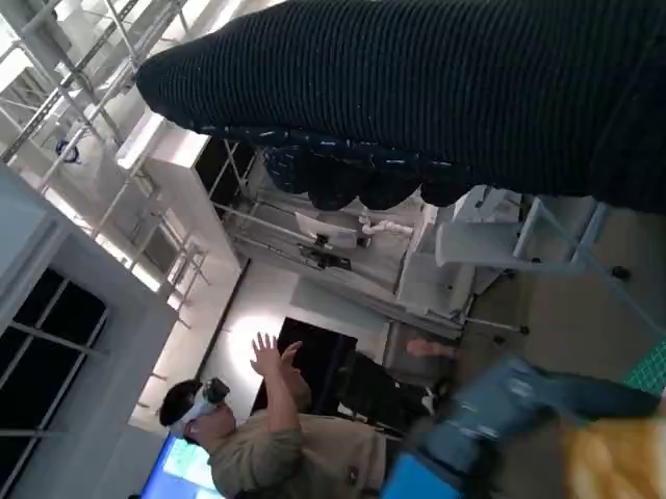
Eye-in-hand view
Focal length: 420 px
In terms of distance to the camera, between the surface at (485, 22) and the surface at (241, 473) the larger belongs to the surface at (241, 473).
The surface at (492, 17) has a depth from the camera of 7.5 cm.
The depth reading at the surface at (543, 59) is 7.1 cm.
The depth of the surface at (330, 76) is 8.5 cm.
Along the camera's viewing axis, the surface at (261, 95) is 9.1 cm out.
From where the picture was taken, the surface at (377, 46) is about 8.2 cm away.
